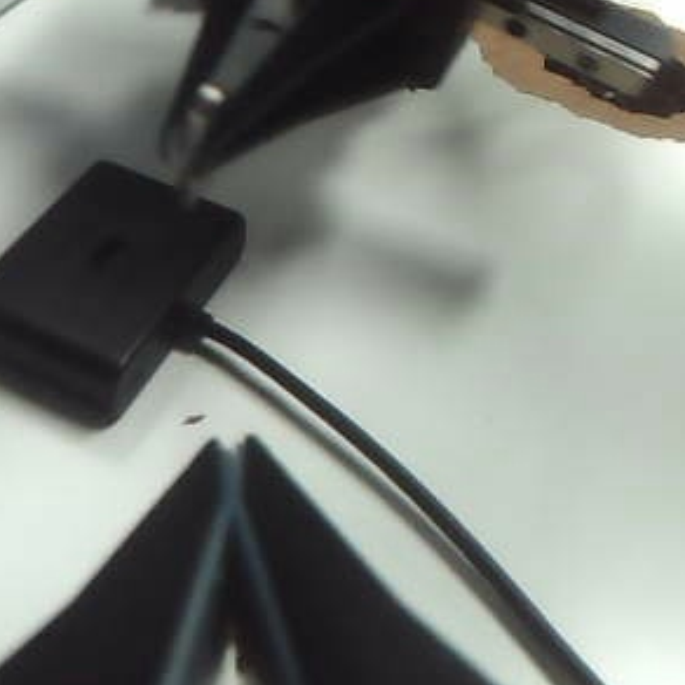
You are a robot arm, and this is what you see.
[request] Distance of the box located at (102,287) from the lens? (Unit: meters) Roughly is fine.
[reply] 0.29
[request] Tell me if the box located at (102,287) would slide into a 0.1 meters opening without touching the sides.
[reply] Yes
